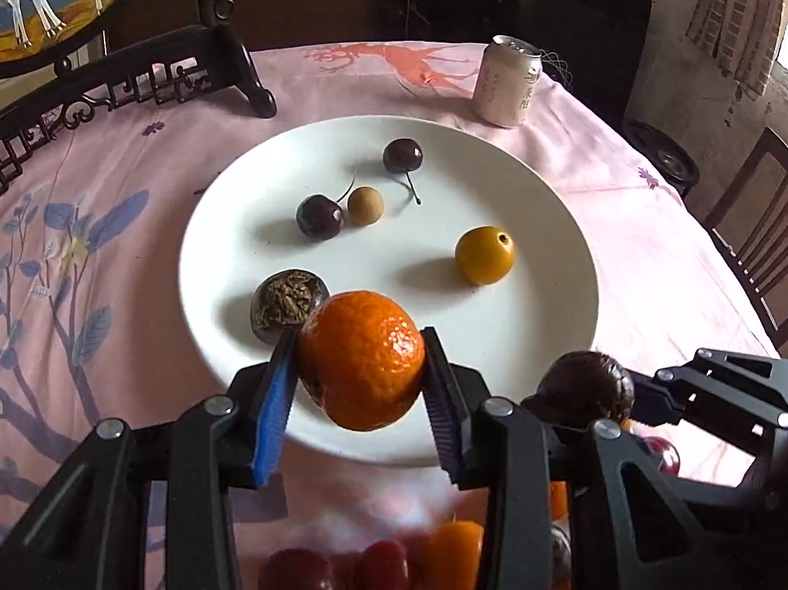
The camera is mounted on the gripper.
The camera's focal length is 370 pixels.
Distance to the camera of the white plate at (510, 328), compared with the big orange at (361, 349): farther.
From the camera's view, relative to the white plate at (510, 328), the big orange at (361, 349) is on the left.
